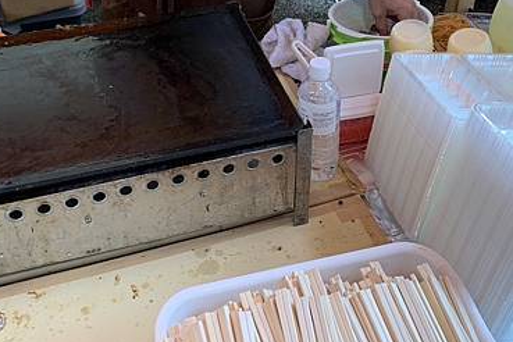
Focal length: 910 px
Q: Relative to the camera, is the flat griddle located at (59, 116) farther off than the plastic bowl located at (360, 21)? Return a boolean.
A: false
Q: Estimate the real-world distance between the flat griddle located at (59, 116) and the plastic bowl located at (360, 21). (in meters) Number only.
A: 0.665
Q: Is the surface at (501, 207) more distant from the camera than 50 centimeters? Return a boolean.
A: true
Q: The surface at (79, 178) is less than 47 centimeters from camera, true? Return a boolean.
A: false
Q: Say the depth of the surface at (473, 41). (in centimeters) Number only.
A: 143.2
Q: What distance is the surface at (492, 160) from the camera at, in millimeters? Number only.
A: 1118
